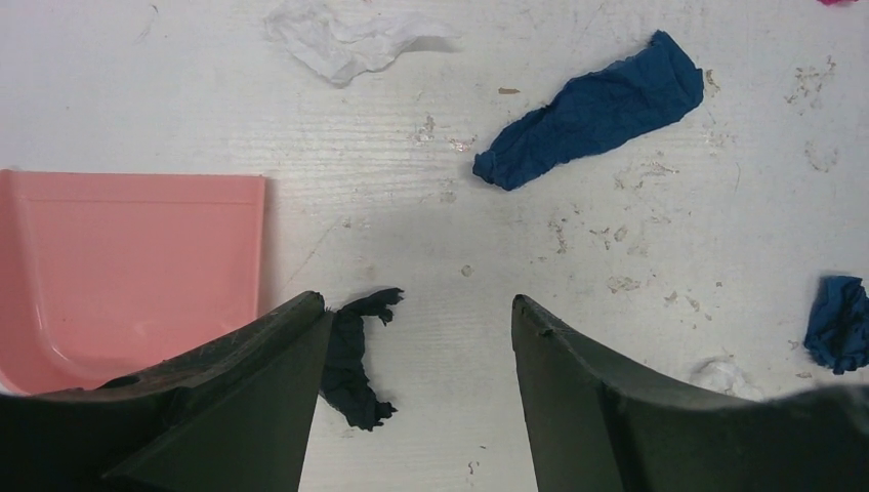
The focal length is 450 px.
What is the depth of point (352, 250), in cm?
26.7
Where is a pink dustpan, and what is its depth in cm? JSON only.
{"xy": [131, 246], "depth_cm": 25.6}
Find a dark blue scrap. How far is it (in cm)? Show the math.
Pixel: (617, 103)
Edge pixels: (566, 84), (604, 152)
Span in pixels = sqrt((604 - 566)**2 + (152 - 84)**2) = 78 px
True span ~ 4.6 cm
Distance from the camera = focal length * true span / span in pixels = 450 * 4.6 / 78 = 26.5 cm
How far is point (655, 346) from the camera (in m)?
0.288
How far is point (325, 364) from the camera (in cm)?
26.2
